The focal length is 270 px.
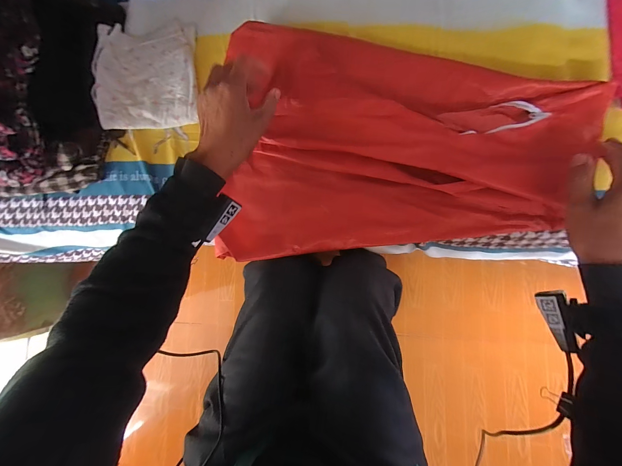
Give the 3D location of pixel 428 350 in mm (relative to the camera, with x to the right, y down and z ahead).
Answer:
(381, 382, 874)

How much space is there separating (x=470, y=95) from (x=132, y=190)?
0.56 m

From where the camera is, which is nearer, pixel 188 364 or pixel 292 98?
pixel 292 98

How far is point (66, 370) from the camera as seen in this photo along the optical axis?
0.23 m

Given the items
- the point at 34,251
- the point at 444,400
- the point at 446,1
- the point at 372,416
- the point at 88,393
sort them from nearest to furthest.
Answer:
the point at 88,393 < the point at 372,416 < the point at 446,1 < the point at 34,251 < the point at 444,400

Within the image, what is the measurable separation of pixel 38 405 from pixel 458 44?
62.1cm

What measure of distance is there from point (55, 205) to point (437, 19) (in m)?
0.71

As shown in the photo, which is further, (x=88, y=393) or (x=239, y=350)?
(x=239, y=350)

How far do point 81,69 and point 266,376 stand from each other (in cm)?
54.0

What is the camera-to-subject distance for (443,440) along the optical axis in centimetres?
84.7

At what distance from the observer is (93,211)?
479 millimetres

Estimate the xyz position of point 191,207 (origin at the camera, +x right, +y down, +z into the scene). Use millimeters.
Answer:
(-144, -31, 325)

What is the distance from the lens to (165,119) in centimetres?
45.3

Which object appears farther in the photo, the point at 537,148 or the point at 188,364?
the point at 188,364

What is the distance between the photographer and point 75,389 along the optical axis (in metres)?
0.23

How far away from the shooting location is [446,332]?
881mm

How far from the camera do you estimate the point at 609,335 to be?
0.901ft

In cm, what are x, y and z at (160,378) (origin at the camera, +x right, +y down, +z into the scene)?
(-53.5, 51.9, 96.0)

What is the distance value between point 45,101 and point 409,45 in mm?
542

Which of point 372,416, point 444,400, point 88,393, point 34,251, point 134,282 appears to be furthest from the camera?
point 444,400

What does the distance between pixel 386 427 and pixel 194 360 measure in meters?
0.84

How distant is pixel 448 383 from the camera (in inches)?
33.93

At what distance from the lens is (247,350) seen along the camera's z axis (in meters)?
0.41
